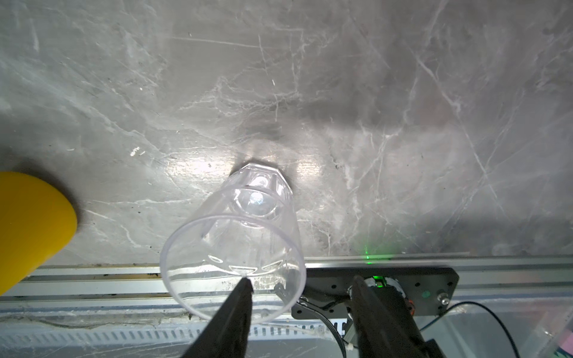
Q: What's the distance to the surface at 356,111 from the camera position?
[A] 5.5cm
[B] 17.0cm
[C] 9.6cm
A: [B]
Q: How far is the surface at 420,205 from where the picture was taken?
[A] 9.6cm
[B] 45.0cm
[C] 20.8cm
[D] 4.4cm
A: [C]
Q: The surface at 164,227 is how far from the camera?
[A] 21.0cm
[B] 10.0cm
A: [A]
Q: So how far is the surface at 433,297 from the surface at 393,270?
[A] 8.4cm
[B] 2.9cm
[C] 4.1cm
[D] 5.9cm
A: [D]
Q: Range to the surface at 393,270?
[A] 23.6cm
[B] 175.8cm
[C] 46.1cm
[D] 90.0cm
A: [A]
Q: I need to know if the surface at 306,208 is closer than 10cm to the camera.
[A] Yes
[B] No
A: [B]
